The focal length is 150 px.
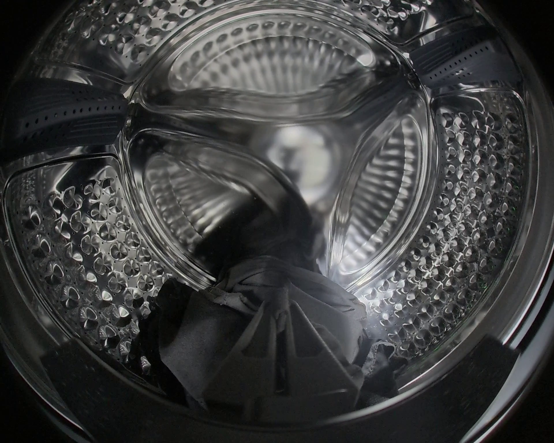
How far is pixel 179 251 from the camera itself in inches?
8.41

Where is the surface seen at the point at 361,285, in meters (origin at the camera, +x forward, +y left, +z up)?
(0.245, -0.160, -0.121)

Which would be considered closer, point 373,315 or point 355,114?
point 355,114

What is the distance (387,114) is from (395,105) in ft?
0.075

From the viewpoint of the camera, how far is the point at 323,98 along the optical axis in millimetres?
134

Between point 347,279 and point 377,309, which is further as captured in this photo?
point 347,279

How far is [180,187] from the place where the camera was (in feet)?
0.622

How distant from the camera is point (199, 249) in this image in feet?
0.743

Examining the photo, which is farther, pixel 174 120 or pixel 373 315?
pixel 373 315

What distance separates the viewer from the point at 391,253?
236mm

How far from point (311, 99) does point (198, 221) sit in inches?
8.77

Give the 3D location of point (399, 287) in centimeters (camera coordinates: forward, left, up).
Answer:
(19.0, -20.2, -10.9)

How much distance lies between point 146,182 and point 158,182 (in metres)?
0.020

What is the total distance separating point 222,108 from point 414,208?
0.340 meters

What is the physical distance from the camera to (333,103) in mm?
137

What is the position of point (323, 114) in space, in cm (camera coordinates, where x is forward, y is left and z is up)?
(14.3, -5.3, 12.1)

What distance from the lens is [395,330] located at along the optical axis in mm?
149

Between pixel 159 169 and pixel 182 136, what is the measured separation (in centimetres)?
6.4

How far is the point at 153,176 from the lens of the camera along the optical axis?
172 mm

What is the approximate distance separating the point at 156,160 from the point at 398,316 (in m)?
0.418

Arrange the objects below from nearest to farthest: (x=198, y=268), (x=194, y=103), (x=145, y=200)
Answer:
1. (x=194, y=103)
2. (x=145, y=200)
3. (x=198, y=268)

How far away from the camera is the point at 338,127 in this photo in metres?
0.152

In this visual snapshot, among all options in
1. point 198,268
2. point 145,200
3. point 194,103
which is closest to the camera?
point 194,103
